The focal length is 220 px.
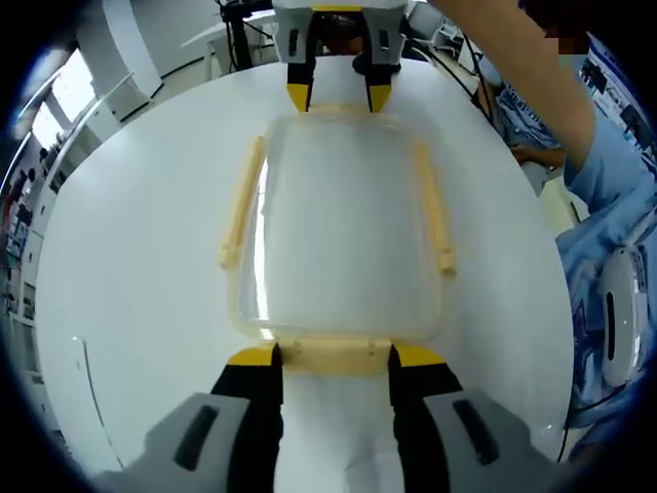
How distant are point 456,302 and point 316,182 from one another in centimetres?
13.5

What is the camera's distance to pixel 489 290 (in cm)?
12.8

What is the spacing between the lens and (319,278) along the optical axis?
0.136 metres

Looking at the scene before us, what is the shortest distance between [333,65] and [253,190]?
0.271 metres

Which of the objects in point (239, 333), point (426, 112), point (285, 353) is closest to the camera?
point (285, 353)

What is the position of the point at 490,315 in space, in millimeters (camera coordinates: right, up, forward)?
(114, -51, 121)

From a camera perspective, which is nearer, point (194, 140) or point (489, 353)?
point (489, 353)

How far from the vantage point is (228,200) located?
160 mm

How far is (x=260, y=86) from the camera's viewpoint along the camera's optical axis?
0.237m

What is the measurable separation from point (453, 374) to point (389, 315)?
0.199 ft

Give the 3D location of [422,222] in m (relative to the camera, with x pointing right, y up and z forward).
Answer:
(0.065, 0.017, 0.149)

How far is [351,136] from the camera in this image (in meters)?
0.184

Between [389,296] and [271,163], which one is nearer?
[389,296]

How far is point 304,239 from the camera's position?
146 mm

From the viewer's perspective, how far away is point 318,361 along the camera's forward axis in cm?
10.2

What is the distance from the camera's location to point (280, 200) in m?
0.158

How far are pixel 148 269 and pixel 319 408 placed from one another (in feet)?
0.581
